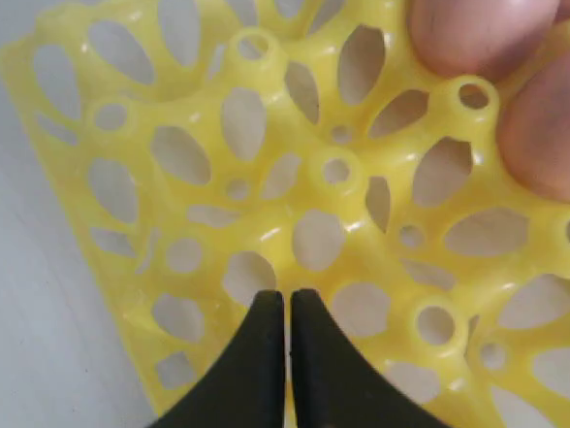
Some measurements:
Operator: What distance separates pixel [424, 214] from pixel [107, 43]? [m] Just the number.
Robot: 0.148
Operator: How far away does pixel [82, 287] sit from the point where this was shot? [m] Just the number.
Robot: 0.178
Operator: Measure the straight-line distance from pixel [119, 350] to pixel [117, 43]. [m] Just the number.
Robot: 0.125
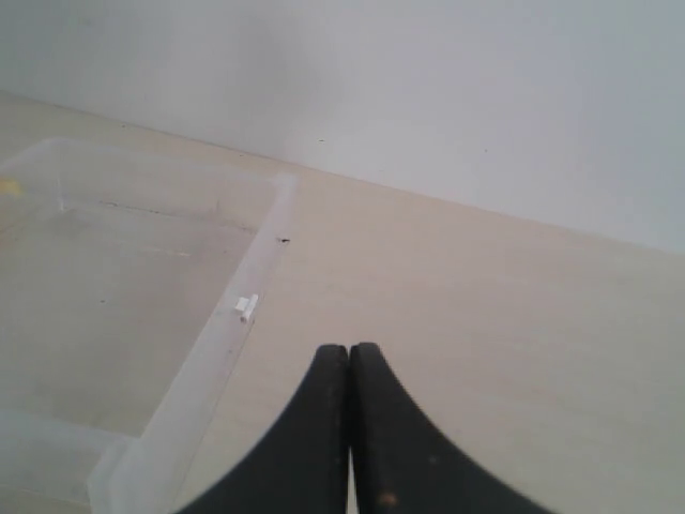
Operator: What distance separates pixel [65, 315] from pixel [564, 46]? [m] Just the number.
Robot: 0.542
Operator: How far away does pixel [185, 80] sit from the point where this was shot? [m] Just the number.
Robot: 0.689
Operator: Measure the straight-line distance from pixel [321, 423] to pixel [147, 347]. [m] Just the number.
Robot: 0.331
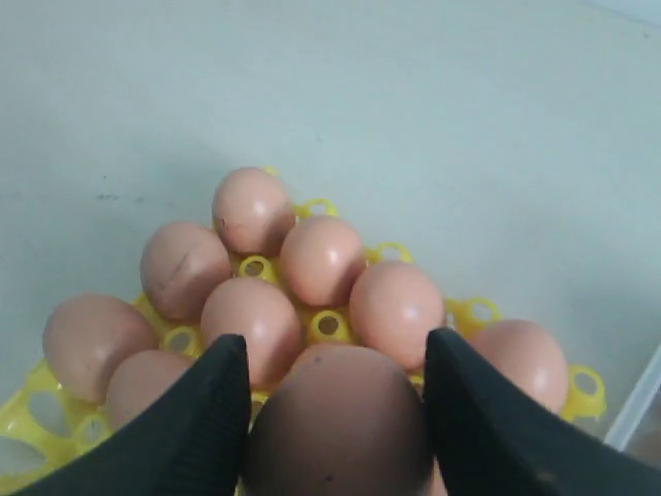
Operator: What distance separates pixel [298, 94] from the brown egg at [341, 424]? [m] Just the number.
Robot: 0.321
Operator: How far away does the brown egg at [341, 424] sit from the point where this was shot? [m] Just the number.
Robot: 0.093
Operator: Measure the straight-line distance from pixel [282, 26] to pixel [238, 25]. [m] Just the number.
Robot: 0.039
